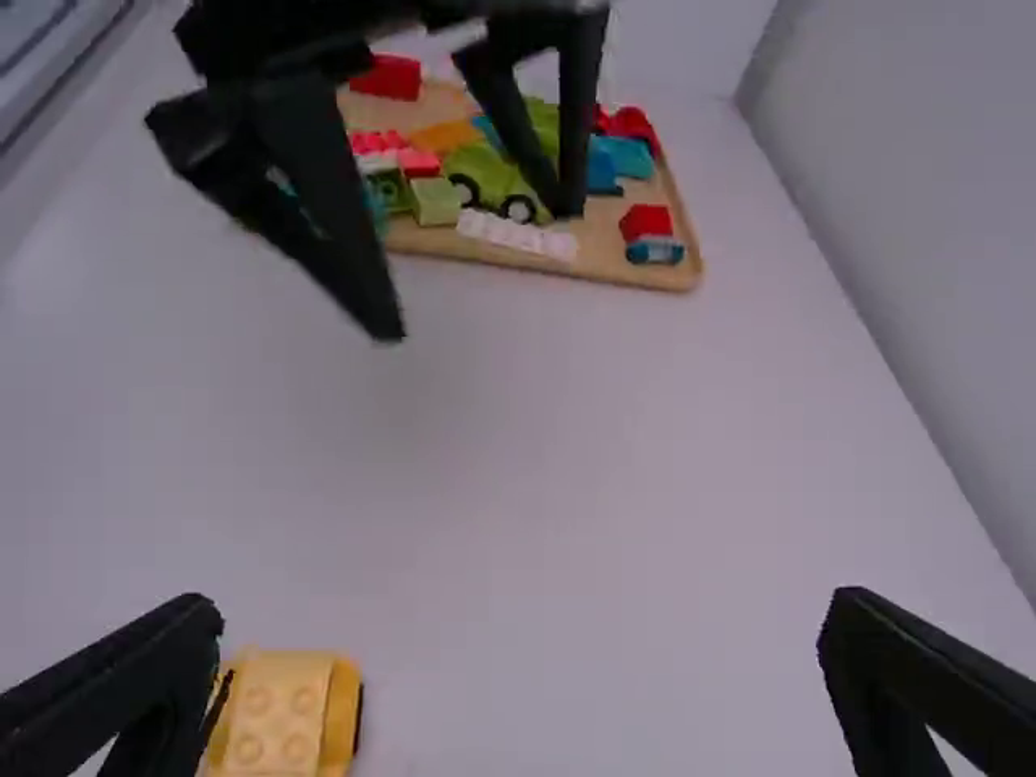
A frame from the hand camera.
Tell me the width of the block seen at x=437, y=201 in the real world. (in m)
The breadth of the block seen at x=437, y=201 is about 0.034 m.
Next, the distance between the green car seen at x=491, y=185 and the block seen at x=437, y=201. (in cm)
The 3D distance between the green car seen at x=491, y=185 and the block seen at x=437, y=201 comes to 5.1 cm.
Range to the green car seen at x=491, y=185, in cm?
The camera is separated from the green car seen at x=491, y=185 by 50.6 cm.
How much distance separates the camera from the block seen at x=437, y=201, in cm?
From the lens, the block seen at x=437, y=201 is about 48.0 cm away.
